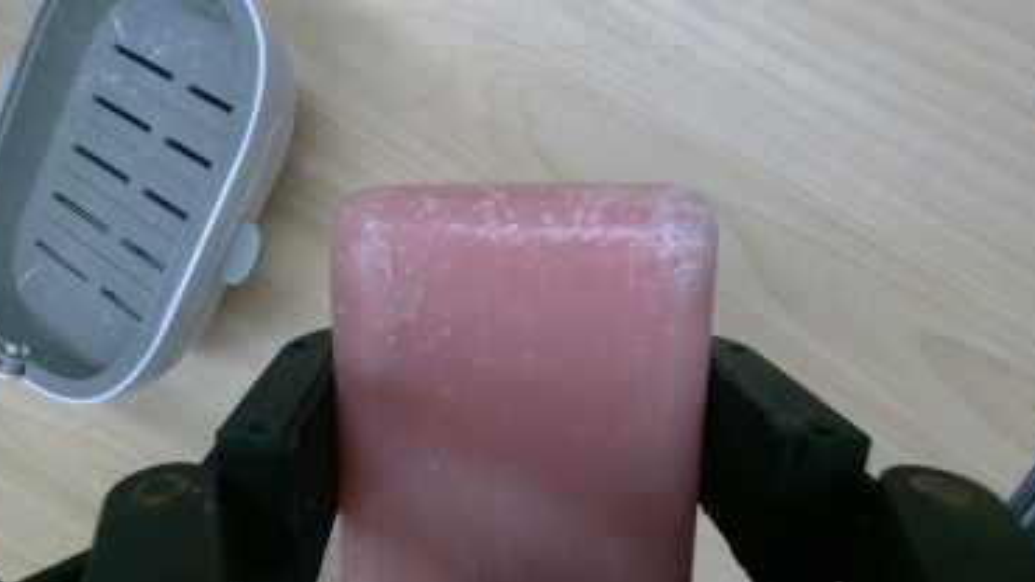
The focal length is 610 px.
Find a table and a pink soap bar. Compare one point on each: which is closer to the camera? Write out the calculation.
Table: pixel (851, 169), depth ≈ 19.6 cm
Pink soap bar: pixel (527, 421), depth ≈ 8.0 cm
Compare the depths: 8.0 < 19.6
Closer: pink soap bar
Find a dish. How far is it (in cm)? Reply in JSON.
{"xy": [107, 197], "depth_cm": 18.3}
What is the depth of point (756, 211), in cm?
20.0
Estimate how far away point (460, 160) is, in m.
0.205
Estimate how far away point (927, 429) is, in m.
0.206
